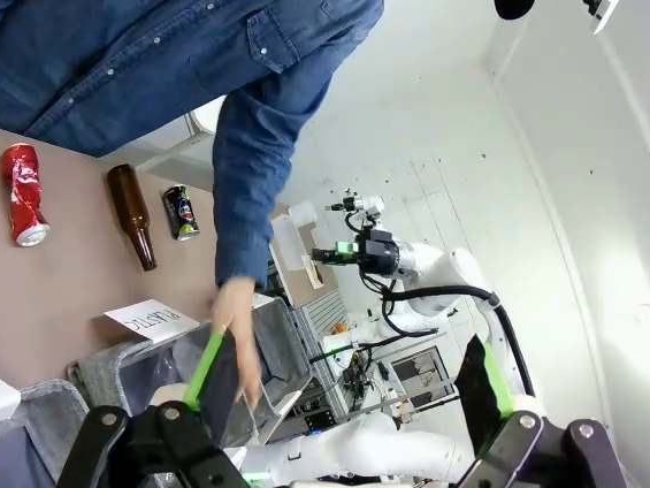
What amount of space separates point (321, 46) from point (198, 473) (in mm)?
590

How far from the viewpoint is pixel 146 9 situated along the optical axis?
1.382ft

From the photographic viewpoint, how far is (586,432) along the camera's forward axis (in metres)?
0.08

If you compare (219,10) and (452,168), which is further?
(452,168)

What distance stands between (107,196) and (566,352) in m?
3.00

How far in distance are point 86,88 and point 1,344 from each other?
35.3 cm

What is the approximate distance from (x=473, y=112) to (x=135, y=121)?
2829 millimetres

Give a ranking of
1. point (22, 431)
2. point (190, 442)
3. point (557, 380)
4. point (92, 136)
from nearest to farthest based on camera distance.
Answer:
1. point (190, 442)
2. point (22, 431)
3. point (92, 136)
4. point (557, 380)

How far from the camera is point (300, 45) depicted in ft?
1.72

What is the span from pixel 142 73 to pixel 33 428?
18.18 inches

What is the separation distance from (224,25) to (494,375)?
0.51 meters

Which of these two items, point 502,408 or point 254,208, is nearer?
point 502,408

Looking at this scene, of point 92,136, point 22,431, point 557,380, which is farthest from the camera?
point 557,380

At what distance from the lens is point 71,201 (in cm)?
58.0

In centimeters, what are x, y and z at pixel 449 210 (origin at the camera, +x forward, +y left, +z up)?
(286.0, -88.3, 24.6)

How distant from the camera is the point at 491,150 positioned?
2842mm

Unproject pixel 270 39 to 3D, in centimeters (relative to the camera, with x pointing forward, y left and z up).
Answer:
(49.8, 7.1, 26.8)

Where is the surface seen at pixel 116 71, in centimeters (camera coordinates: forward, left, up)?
(47.9, 27.9, 23.3)

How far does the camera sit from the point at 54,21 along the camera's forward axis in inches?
15.49

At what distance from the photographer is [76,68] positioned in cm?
46.4

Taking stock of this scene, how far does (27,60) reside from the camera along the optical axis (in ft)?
1.40

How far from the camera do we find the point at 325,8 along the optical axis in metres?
0.49

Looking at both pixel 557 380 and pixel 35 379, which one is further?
pixel 557 380
